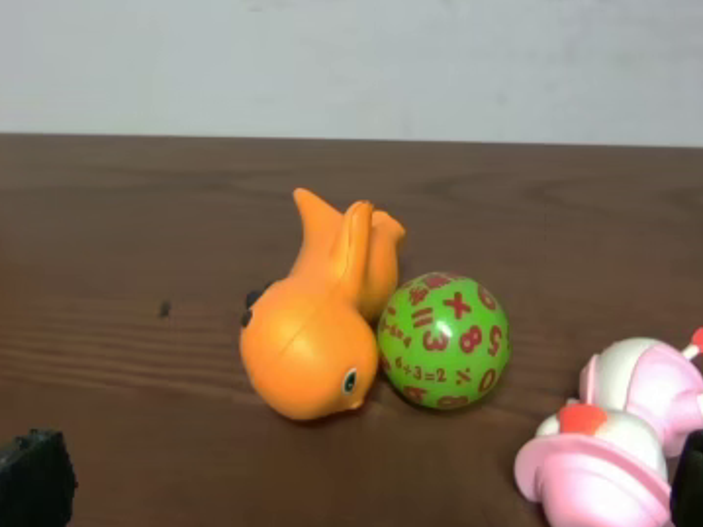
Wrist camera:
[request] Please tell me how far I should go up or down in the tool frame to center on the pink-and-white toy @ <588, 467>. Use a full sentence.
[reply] In the wrist camera image, the vertical offset of the pink-and-white toy @ <588, 467> from the gripper's pointing line is 4.5 inches down.
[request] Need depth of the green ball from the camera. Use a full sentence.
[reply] The photo places the green ball at a depth of 11.6 inches.
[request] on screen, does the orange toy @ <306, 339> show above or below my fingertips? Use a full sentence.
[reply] In the frame, the orange toy @ <306, 339> is above the fingertips.
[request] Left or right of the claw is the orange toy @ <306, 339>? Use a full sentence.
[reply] To bring the tool in line with the orange toy @ <306, 339>, nudge it left.
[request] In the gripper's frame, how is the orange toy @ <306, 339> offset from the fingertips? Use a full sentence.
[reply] In the end effector's frame, the offset from the fingertips to the orange toy @ <306, 339> is 1.0 inches left, 3.9 inches down and 6.8 inches forward.
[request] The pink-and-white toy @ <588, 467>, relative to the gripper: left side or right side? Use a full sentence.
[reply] With the gripper as reference, the pink-and-white toy @ <588, 467> sits to the right.
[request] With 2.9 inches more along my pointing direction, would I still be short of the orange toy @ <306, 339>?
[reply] yes
